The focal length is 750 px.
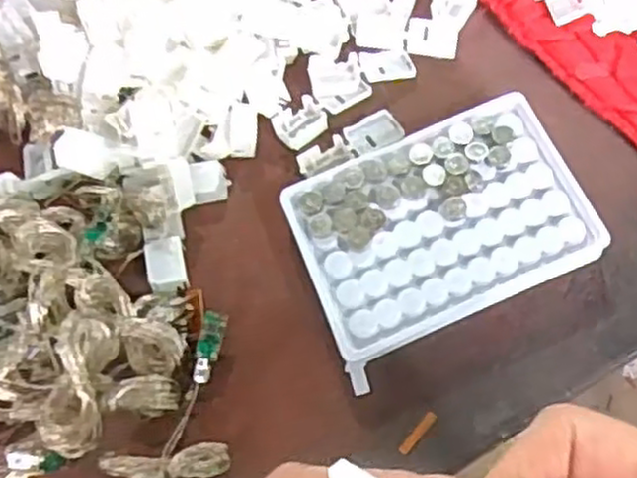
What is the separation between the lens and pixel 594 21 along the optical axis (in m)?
0.391

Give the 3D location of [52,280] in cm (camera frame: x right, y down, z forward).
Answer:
(-11.5, 1.8, 35.3)

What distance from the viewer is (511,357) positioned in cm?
33.8

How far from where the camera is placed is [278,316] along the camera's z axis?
371mm

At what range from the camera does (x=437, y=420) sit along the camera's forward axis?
0.333 m

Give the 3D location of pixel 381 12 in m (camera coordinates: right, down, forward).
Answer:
(0.036, -0.127, 0.419)

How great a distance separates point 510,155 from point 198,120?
0.530ft

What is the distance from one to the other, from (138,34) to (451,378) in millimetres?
245

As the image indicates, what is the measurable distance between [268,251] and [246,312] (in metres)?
0.034

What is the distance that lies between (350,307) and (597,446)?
167mm

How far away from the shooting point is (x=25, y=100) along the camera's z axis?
1.376ft

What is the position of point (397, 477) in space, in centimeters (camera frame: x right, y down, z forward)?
(2.0, 6.0, 18.9)

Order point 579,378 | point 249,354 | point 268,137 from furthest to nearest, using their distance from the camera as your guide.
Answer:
point 268,137 → point 249,354 → point 579,378

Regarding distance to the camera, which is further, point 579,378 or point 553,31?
point 553,31

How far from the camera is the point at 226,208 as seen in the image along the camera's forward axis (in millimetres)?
402

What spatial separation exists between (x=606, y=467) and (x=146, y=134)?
275 millimetres

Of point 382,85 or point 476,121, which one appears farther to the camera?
point 382,85

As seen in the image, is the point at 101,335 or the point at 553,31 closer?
the point at 101,335

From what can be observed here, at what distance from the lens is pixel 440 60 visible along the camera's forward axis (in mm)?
409

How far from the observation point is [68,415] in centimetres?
35.1

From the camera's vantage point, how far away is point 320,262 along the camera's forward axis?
35.7 cm

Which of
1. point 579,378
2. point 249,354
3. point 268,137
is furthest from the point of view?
point 268,137

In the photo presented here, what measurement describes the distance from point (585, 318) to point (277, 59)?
213 mm
